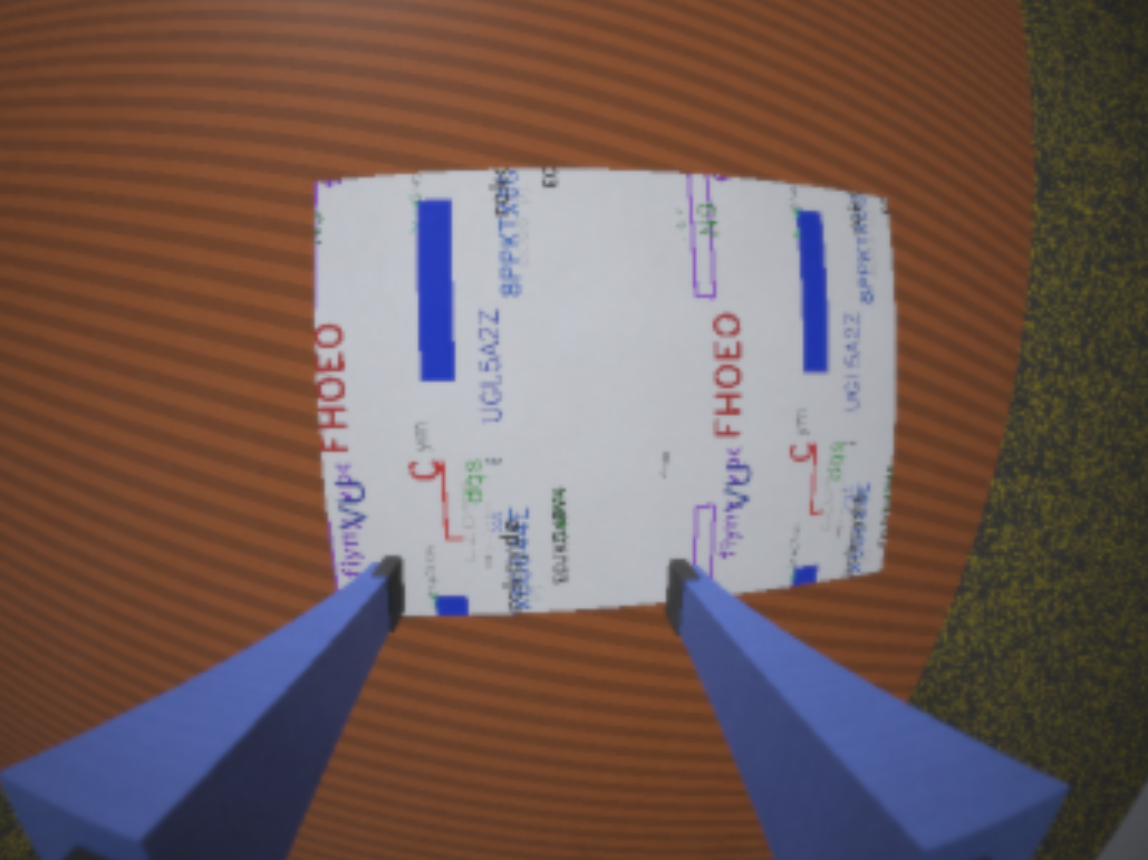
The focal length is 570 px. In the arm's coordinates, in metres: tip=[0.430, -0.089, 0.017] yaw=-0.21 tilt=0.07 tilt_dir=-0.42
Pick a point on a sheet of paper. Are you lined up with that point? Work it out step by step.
Sheet of paper: at (600, 383)
Going straight down, the gripper lands at: (519, 495)
Gap right in the picture ≈ 0.037 m
Gap up in the picture ≈ 0.052 m
Picture right, in the arm's axes = (cos(yaw), sin(yaw)) = (cos(-0.21), sin(-0.21)) = (0.978, -0.208)
Picture up, in the arm's axes = (-sin(yaw), cos(yaw)) = (0.208, 0.978)
Move = gap right × picture right + gap up × picture up = 0.037 × (0.978, -0.208) + 0.052 × (0.208, 0.978) = (0.047, 0.043) m
Target = tip + move = (0.430, -0.089) + (0.047, 0.043) = (0.477, -0.046) m
Distance to move = √(0.047² + 0.043²) = 0.064 m
Lined up (within 0.02 m)? 0.064 ≥ 0.02, so no
